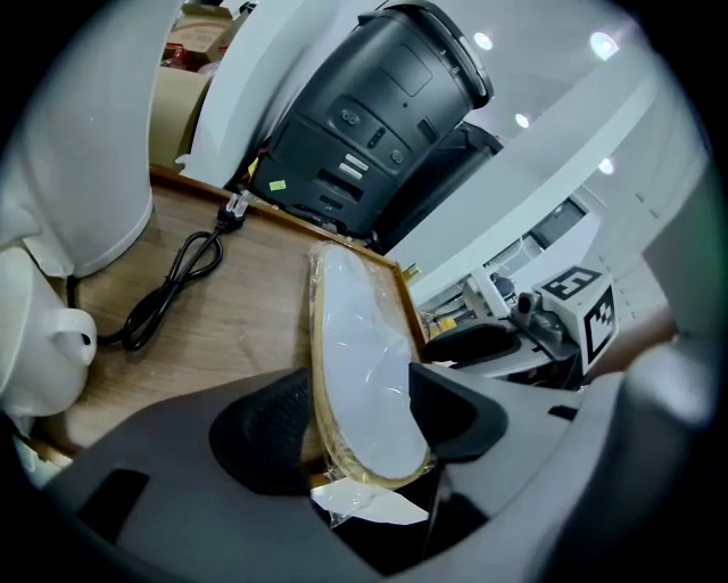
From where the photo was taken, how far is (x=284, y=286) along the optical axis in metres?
0.183

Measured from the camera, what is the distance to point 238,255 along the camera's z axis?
16.4 cm

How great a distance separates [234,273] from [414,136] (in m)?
0.729

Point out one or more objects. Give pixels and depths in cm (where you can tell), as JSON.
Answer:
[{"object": "slippers", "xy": [358, 366]}, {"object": "big black appliance", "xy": [364, 126], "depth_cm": 44.8}]

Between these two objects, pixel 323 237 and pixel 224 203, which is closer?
pixel 224 203

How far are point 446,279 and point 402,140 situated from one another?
0.582 meters

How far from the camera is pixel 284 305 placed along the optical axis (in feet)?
0.566

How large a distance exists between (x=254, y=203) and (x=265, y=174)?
19.65 inches

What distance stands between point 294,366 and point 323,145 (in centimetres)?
64.4

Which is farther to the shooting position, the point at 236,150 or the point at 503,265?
the point at 503,265

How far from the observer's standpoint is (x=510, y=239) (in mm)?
539

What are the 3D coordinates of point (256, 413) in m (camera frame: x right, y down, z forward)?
(-0.037, 0.045, 0.047)

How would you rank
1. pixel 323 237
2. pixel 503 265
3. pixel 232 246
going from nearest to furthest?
pixel 232 246, pixel 323 237, pixel 503 265

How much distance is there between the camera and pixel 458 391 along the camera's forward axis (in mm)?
50

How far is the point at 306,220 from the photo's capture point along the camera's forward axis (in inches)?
26.79

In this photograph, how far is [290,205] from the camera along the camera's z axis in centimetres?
62.4

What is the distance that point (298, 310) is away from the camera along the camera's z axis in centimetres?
18.0

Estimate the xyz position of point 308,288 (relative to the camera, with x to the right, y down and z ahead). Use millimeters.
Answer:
(-63, 2, 202)
